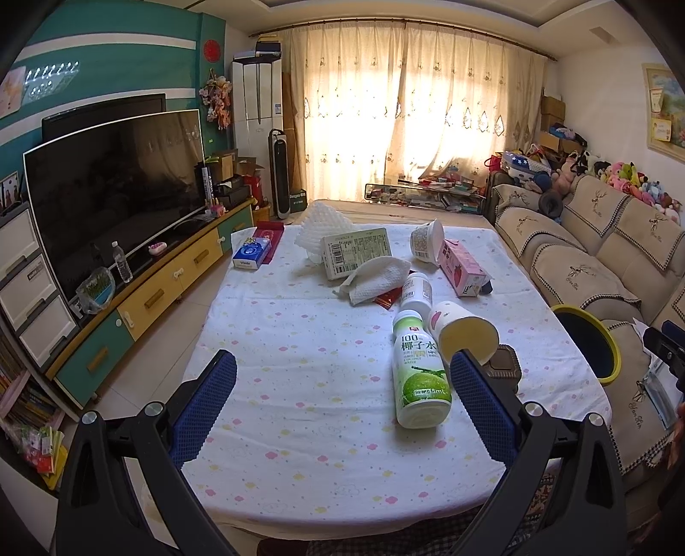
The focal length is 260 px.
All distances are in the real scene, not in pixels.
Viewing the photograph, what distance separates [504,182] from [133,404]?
3.10 meters

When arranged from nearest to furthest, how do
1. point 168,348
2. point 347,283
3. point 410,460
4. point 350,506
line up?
point 350,506
point 410,460
point 347,283
point 168,348

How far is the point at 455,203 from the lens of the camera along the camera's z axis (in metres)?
2.37

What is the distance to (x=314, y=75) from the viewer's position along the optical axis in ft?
7.20

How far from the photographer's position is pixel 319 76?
2.20 metres

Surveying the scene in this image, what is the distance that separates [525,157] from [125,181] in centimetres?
308.3

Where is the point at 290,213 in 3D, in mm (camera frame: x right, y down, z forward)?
(-515, -710, 2622)

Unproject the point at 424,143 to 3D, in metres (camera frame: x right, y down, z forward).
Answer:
(0.902, -1.490, 2.452)

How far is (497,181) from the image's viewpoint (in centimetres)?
202.0

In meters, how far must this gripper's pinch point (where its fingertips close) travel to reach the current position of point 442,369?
0.15

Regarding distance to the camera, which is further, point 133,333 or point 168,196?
point 168,196

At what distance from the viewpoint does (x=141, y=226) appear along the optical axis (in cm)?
130.0

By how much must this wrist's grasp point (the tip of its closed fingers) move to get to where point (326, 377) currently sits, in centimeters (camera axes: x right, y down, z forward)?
(-1.5, 7.4, 15.7)

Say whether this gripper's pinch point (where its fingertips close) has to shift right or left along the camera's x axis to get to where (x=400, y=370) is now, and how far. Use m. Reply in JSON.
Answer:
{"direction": "right", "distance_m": 0.059}

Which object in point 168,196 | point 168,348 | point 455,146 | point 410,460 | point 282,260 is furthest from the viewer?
point 455,146

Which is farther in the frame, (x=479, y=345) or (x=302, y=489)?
(x=479, y=345)

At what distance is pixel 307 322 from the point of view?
1.191 feet

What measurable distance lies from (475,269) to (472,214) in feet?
7.58

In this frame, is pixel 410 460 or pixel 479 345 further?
pixel 479 345

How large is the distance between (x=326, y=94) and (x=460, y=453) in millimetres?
3053

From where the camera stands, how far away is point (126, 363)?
1024 millimetres

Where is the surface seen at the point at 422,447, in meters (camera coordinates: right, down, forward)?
(0.080, 0.161, 0.211)

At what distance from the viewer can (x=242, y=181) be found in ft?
6.89

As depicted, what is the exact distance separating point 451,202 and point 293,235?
2.29 m

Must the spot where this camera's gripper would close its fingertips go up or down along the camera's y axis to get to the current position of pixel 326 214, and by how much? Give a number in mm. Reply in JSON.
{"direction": "up", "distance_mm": 154}

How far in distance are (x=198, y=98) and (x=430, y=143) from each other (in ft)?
7.75

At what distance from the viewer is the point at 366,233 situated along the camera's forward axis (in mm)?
444
